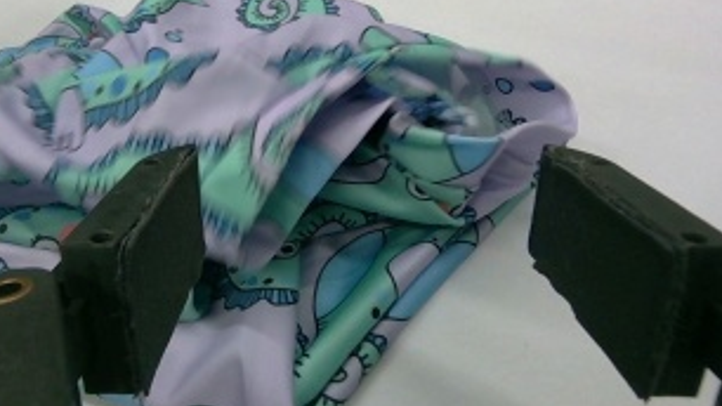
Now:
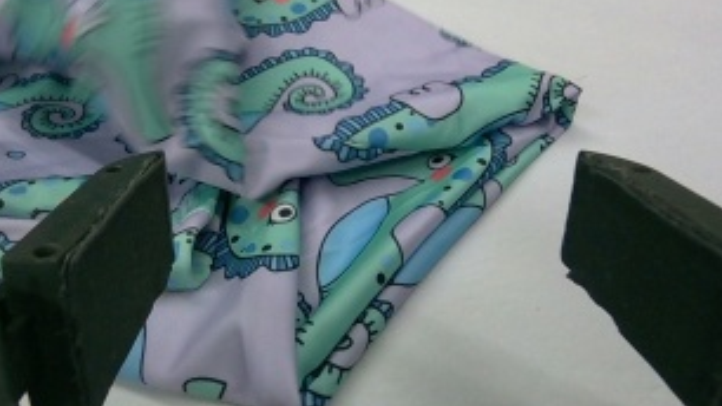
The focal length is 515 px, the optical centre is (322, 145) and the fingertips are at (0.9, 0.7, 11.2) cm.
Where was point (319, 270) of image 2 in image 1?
[316, 304]
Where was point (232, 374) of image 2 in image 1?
[230, 403]
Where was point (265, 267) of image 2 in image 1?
[266, 300]
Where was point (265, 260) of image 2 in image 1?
[266, 293]
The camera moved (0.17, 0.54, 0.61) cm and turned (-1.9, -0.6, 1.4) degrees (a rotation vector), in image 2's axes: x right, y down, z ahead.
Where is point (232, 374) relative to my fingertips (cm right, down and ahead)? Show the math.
Same point in image 1: (230, 403)
Lens distortion: small
With the camera's turn undone = (230, 403) rotated by (1.9, 0.6, -1.4) degrees = (243, 384)
Disparity in x = 243 - 232 = 11 px
Pixels from centre = 243 - 322 = -79 px
Depth = (focal length × move right - pixels from centre × move ahead) / disparity = (515 × 0.17 - (-79) × 0.61) / 11 = (87.55 - (-48.19)) / 11 = 135.74 / 11 = 12.3 cm
Right of the camera = (x - centre x) × depth / focal length = (232 - 322) × 12.3 / 515 = -2.1 cm
Down from the camera = (y - centre y) × depth / focal length = (374 - 145) × 12.3 / 515 = 5.5 cm
From the fingertips = (right, down, depth) - fingertips = (-2.1, 5.5, 12.3) - (0.9, 0.7, 11.2) = (-3.0, 4.8, 1.1) cm
If I closed now, would that point be between the fingertips? no
